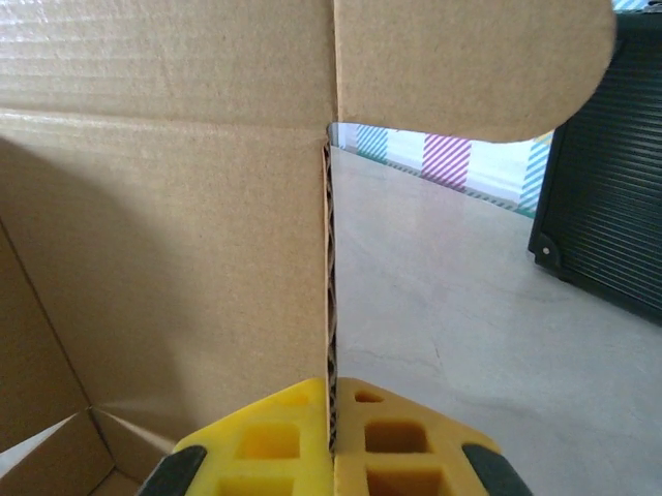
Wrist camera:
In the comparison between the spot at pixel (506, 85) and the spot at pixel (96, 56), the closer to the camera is the spot at pixel (506, 85).
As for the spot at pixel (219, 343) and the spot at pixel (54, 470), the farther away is the spot at pixel (54, 470).
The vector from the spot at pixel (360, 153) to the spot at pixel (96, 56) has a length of 28.0 inches.
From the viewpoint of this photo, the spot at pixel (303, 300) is 3.9 inches away.
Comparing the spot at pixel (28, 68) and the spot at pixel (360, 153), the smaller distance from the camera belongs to the spot at pixel (28, 68).
